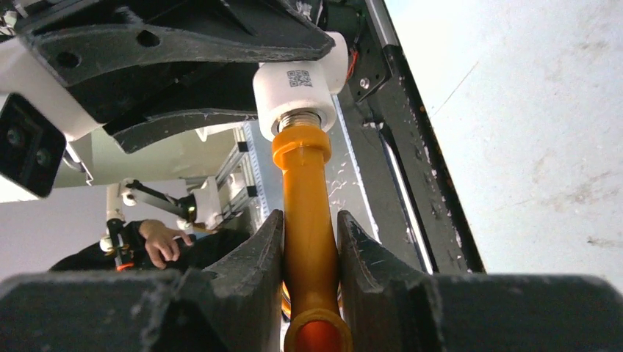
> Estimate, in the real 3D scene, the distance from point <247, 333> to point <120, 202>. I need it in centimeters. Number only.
110.7
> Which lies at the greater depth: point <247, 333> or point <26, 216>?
point <26, 216>
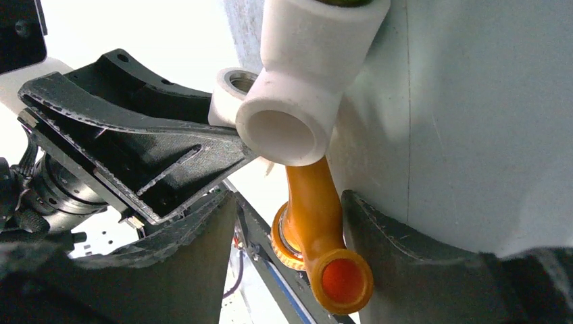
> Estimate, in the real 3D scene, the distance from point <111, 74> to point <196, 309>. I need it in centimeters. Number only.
17.4
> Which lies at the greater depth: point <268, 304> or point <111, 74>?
point <268, 304>
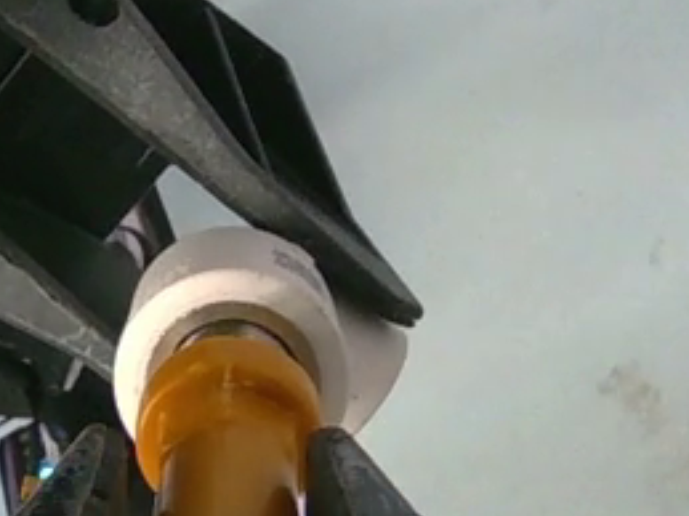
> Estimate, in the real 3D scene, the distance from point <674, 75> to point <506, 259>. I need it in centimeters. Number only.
12.2
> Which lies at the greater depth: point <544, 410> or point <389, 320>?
point <544, 410>
